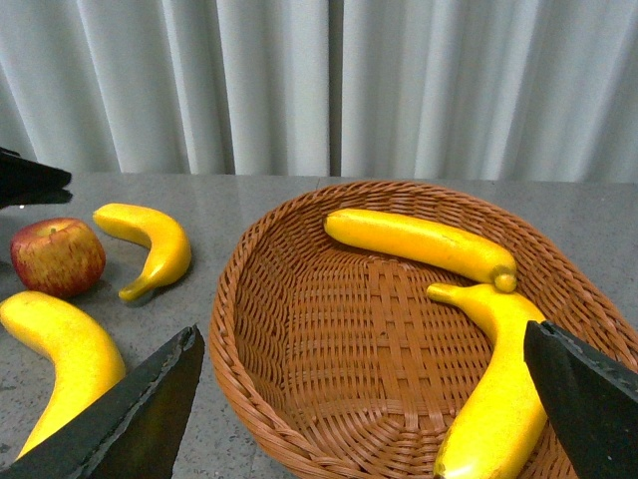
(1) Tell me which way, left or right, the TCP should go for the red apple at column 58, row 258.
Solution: Left.
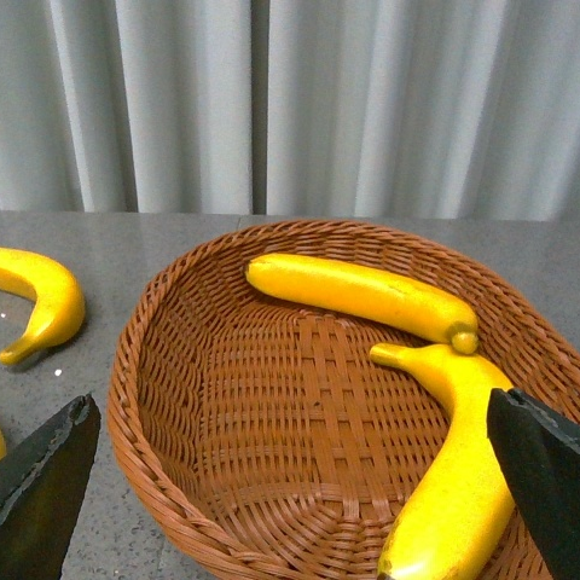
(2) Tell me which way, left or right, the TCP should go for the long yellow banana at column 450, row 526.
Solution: Right.
